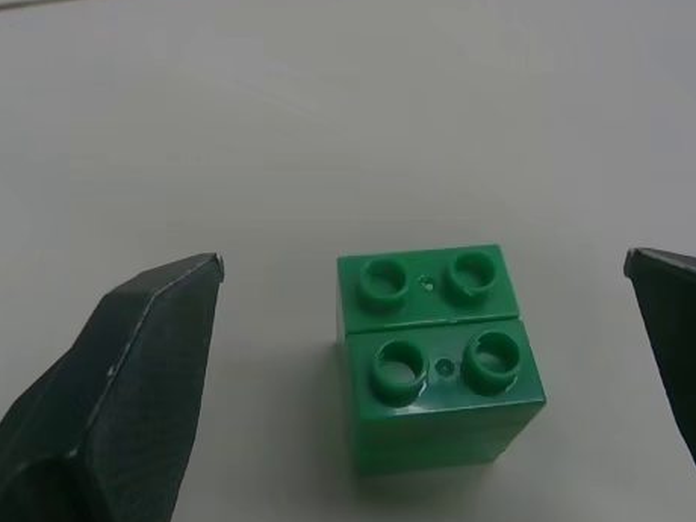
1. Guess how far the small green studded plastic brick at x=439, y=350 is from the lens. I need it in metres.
0.100 metres
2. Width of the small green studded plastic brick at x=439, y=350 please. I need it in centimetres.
3.1 centimetres
